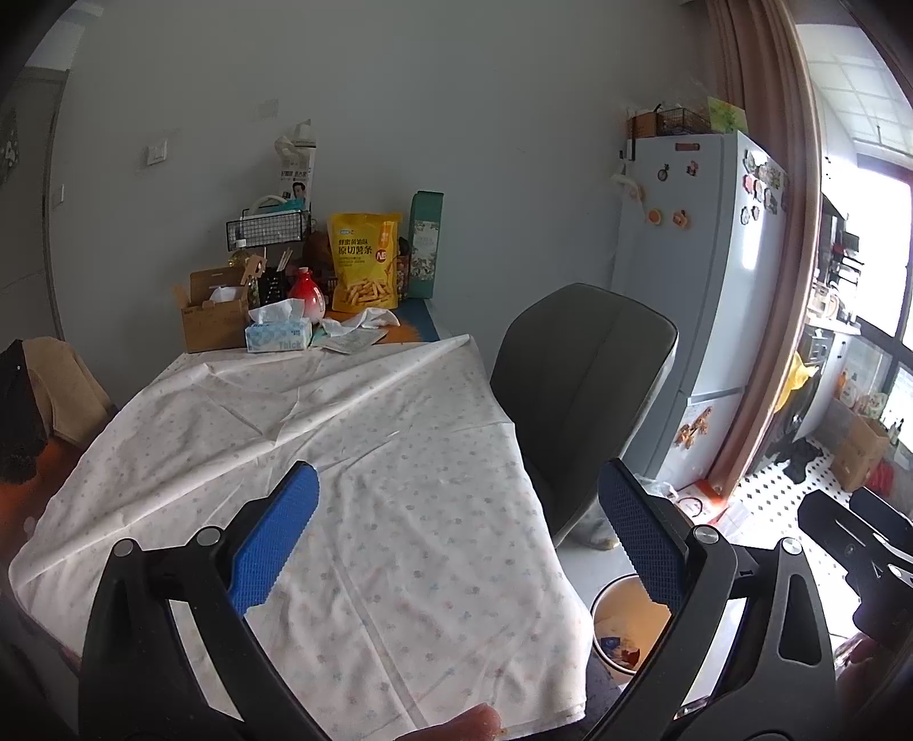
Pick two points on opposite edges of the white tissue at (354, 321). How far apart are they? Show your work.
Actual span ≈ 17.9 cm
Edge pixels: (323, 327), (394, 314)
Span in pixels = √((394 − 323)² + (327 − 314)²) = 72 px
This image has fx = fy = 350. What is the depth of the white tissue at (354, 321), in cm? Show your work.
Depth = focal length × actual span / span in pixels = 350 × 17.9 / 72 = 87.0 cm
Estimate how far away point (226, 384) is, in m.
0.551
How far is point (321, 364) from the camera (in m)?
0.655
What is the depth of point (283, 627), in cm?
21.0
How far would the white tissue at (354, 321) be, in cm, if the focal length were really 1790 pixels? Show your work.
Depth = focal length × actual span / span in pixels = 1790 × 17.9 / 72 = 445.0 cm
